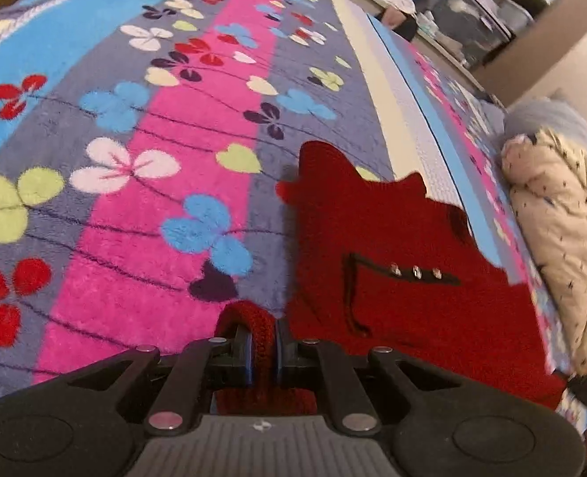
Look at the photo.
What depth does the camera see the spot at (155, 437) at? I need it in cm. ~5.1 centimeters.
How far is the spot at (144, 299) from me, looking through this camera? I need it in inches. ~7.4 inches.
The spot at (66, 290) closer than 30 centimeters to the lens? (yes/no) Yes.
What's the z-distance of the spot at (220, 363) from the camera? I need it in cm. ~9.5 centimeters.
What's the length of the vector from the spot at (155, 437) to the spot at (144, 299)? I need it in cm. ~15.3 centimeters.
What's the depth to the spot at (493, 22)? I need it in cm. ~155.7 centimeters.
